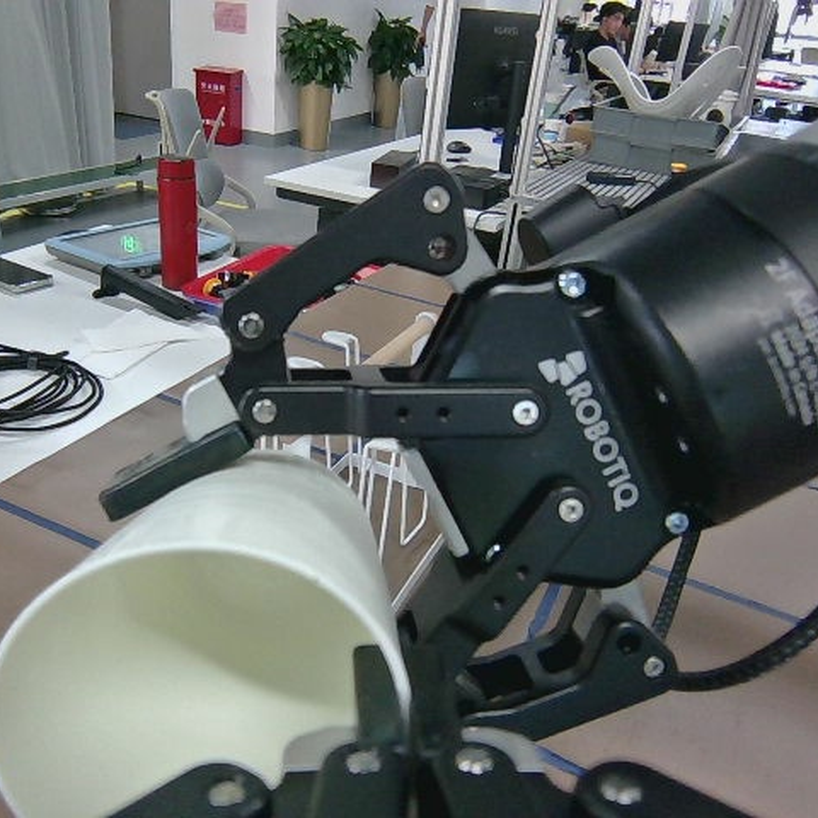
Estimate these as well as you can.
(1) Is it a move to the right to line the TCP up with the cup located at (195, 643)? Write 1 for yes and 0 for no.
Solution: 0
(2) Still short of the cup located at (195, 643) after the jaws advance 24 millimeters straight ahead? Write 1 for yes and 0 for no.
Solution: 1
